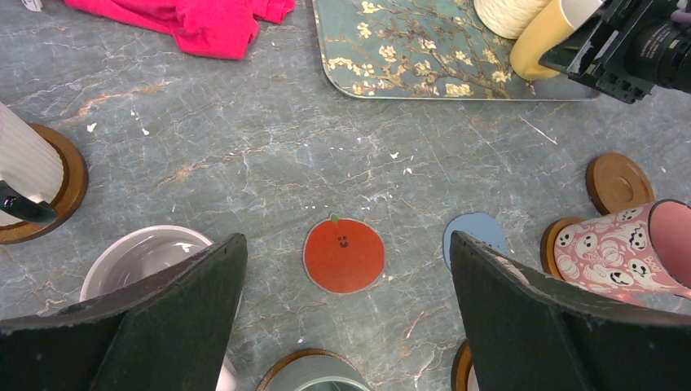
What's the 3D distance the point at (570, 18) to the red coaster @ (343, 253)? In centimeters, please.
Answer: About 38.6 cm apart.
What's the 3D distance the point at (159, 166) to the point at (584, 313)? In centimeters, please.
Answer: About 36.7 cm apart.
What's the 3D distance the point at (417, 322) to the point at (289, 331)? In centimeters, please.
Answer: About 13.2 cm apart.
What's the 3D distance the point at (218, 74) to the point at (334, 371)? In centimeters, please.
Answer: About 32.6 cm apart.
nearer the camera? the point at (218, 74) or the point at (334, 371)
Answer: The point at (334, 371) is nearer.
